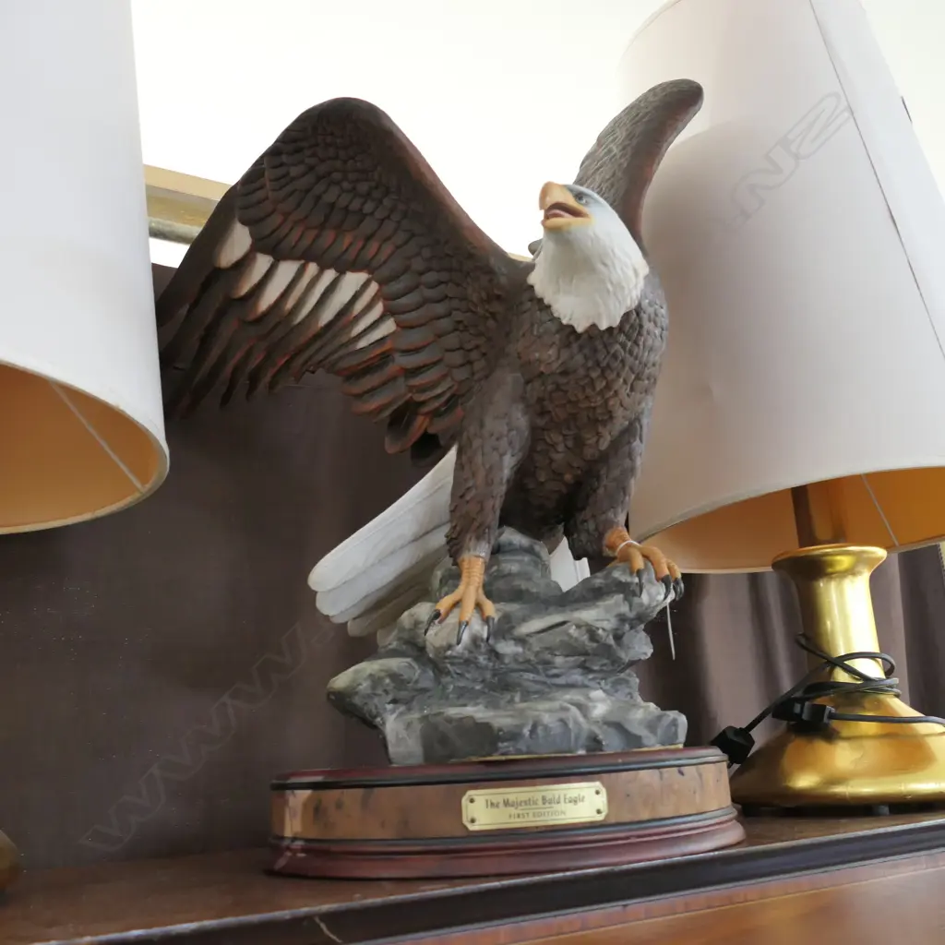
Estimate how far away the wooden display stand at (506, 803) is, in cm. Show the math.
Opposite edges: (270, 833), (733, 803)
True span ≈ 31.7 cm
Span in the image = √((733 − 270)² + (833 − 803)²) = 464 px
Focal length ≈ 1160 px
Depth = focal length × true span / span in the image = 1160 × 31.7 / 464 = 79.2 cm
